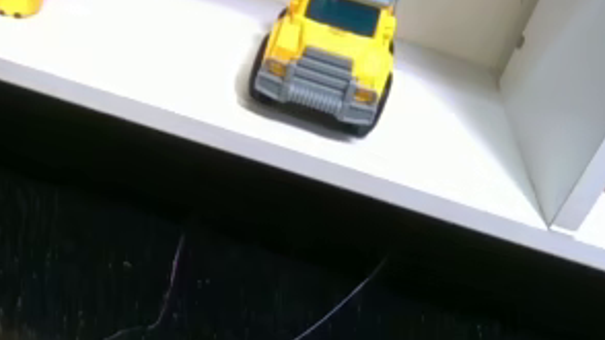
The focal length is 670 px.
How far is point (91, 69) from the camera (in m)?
0.314
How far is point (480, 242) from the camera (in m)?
0.451
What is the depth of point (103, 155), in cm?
42.5
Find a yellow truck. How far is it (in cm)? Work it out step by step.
Location: (324, 66)
Edges: (282, 13), (391, 49)
Size in pixels = sqrt((391 - 282)^2 + (49 - 13)^2) = 115 px
Actual size: about 5.2 cm
Distance from the camera = focal length * actual size / size in pixels = 670 * 5.2 / 115 = 30.3 cm
